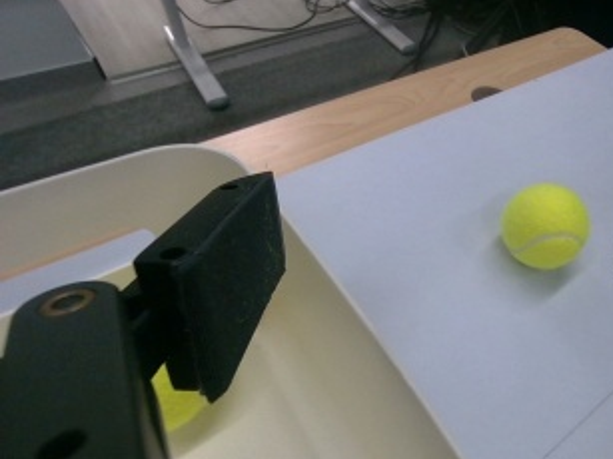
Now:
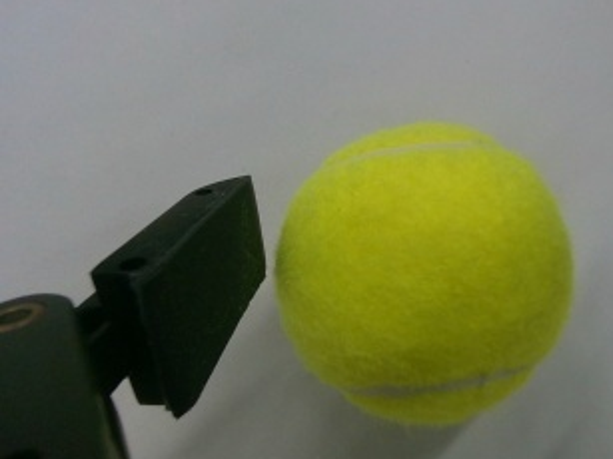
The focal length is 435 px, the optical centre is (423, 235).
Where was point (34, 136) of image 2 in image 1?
[406, 195]
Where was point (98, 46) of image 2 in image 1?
[421, 171]
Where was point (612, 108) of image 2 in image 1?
[603, 202]
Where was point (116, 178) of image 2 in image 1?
[433, 208]
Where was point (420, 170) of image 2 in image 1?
[551, 189]
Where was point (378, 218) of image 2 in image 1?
[542, 197]
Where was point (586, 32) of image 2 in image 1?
[590, 177]
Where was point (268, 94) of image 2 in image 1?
[478, 189]
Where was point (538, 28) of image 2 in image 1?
[571, 175]
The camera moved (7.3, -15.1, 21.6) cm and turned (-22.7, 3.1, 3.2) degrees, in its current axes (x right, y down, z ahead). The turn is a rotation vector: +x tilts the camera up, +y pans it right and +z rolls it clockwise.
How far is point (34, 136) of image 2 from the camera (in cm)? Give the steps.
Match in image 1: (406, 195)
Lens distortion: small
With the camera's turn undone = (406, 195) rotated by (22.7, -3.1, -3.2) degrees = (371, 6)
Shift in x = 371 - 34 = 337 px
Pixels from centre = 371 - 423 = -52 px
Depth = (focal length * move right - pixels from centre * move ahead) / shift = (435 * 7.3 - (-52) * 21.6) / 337 = (3175.5 - (-1123.2)) / 337 = 4298.7 / 337 = 12.8 cm
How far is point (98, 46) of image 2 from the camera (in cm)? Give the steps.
Match in image 1: (421, 171)
Lens distortion: small
With the camera's turn undone = (421, 171) rotated by (22.7, -3.1, -3.2) degrees = (385, -26)
Shift in x = 385 - 98 = 287 px
Pixels from centre = 385 - 423 = -38 px
Depth = (focal length * move right - pixels from centre * move ahead) / shift = (435 * 7.3 - (-38) * 21.6) / 287 = (3175.5 - (-820.8)) / 287 = 3996.3 / 287 = 13.9 cm
